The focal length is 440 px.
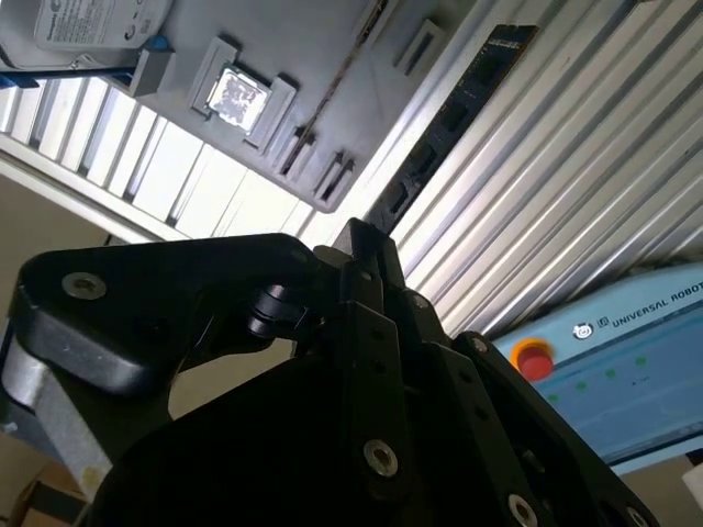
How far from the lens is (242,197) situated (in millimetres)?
362

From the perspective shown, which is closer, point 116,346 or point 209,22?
point 116,346

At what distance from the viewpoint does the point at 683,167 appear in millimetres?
341

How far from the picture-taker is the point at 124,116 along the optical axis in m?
0.34

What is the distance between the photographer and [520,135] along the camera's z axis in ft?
1.09

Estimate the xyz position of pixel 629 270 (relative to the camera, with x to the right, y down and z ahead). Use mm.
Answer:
(248, 7, 382)

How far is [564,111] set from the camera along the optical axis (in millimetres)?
323

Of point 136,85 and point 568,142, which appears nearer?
point 136,85

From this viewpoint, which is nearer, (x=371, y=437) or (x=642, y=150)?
(x=371, y=437)

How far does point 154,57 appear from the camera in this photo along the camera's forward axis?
0.28 metres

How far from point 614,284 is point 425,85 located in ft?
0.75

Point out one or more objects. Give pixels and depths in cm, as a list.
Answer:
- ram (450, 122): 14.1 cm

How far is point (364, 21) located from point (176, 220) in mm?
220

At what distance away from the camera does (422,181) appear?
0.14m

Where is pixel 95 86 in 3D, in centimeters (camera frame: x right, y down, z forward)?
(-19.3, -13.4, 32.5)

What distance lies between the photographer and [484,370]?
0.342 ft

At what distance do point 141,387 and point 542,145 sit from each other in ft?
1.12

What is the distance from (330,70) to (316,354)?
263 mm
